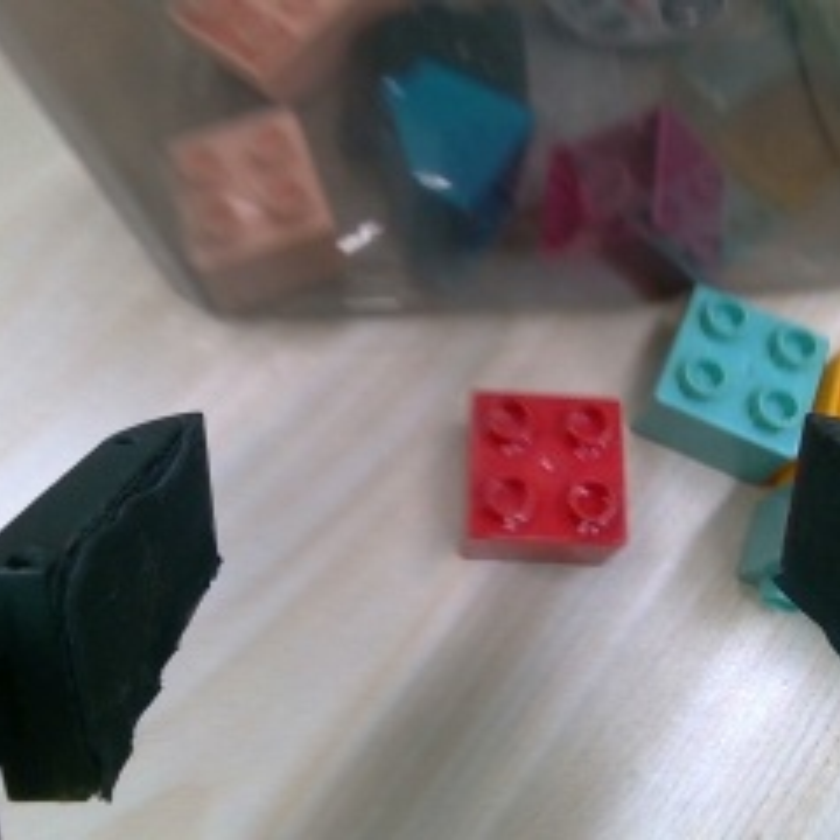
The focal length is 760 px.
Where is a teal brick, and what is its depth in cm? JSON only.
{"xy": [729, 407], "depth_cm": 16.1}
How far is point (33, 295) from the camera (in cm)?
18.8
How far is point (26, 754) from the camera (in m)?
0.067
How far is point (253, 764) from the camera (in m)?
0.149
